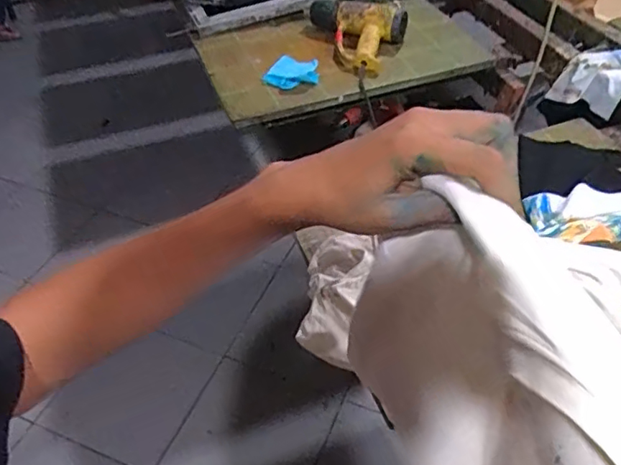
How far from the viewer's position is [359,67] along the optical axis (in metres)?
1.122

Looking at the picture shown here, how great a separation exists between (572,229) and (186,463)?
3.840ft

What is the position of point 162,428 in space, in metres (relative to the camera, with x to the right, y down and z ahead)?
(-0.412, 0.551, 1.570)

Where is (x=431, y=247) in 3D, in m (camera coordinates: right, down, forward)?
(0.080, 0.010, 0.361)

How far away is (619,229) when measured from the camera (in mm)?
752

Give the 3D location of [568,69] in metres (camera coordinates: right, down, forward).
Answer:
(0.504, -0.319, 1.059)

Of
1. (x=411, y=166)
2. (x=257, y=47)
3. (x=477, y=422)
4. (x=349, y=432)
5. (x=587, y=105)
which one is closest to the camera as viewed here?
(x=411, y=166)

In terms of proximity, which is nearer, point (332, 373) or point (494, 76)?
point (494, 76)

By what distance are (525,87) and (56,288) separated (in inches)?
41.65

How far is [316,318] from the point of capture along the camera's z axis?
2.220ft

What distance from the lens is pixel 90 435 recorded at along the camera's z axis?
1.575 meters

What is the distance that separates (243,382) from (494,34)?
1144mm

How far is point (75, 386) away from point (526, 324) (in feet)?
5.549

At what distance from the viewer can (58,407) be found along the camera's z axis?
1.625 m

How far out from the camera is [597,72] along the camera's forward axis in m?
1.001

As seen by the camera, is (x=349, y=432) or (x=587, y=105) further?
(x=349, y=432)

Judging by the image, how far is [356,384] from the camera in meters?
1.552

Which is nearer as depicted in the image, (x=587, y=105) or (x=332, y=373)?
(x=587, y=105)

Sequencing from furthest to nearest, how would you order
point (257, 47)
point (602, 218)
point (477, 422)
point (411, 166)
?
point (257, 47)
point (602, 218)
point (477, 422)
point (411, 166)

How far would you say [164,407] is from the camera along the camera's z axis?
64.28 inches

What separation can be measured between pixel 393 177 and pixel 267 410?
4.474 feet

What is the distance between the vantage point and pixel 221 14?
129.6cm

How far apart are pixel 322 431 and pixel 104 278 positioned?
1.254 metres
